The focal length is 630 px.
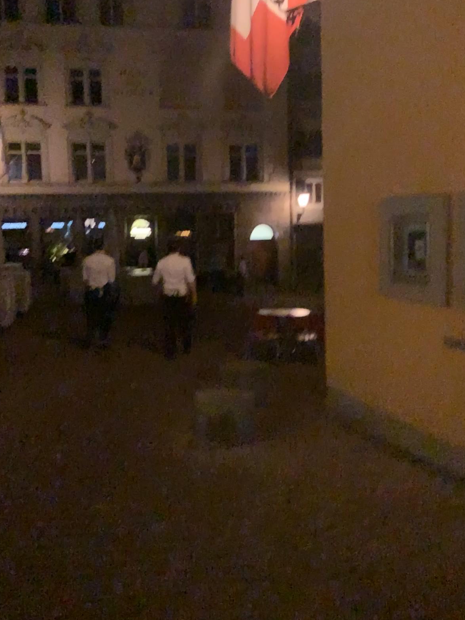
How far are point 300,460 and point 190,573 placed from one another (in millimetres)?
1558

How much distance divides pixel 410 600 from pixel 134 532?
149 cm

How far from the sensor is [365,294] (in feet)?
15.8

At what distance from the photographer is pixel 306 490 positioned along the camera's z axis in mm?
4064

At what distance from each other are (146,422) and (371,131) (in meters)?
2.82

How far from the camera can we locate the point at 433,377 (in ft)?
13.4

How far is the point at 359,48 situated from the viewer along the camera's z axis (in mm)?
4631

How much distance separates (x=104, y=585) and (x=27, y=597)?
336mm

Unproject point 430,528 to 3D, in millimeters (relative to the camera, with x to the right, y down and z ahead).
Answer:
(1075, 1186, 3457)

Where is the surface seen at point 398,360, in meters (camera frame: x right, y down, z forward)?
(1.17, 0.35, 4.47)

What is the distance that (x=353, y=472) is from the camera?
425 cm

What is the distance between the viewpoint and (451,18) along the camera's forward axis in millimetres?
3691

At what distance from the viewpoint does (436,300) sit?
3.97 m

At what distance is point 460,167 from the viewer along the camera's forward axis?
12.3 feet

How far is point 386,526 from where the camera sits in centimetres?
353

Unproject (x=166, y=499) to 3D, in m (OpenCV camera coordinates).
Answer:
(-0.41, 1.18, 4.00)

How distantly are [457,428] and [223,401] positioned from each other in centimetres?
183
